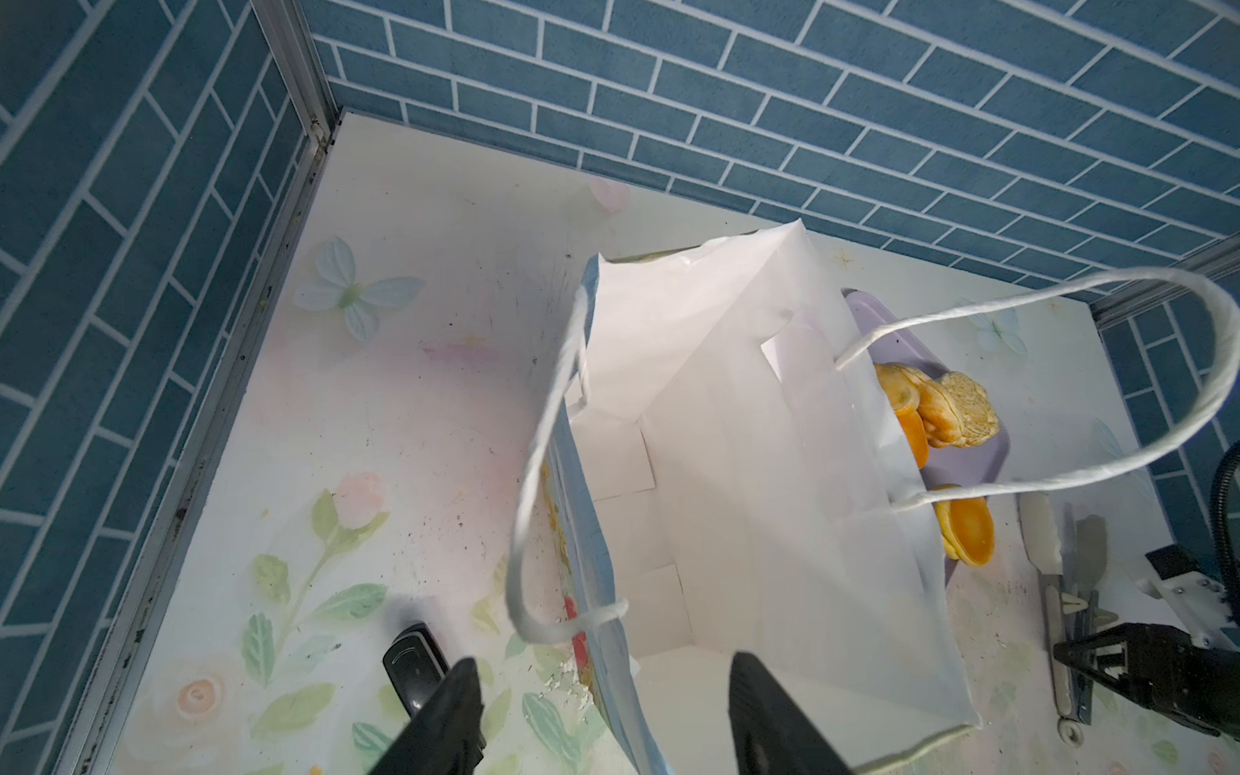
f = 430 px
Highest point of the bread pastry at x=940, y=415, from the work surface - 102 millimeters.
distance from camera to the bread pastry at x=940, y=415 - 439 millimeters.
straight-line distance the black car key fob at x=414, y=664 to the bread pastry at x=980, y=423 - 617 millimeters.
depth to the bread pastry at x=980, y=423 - 496 millimeters.
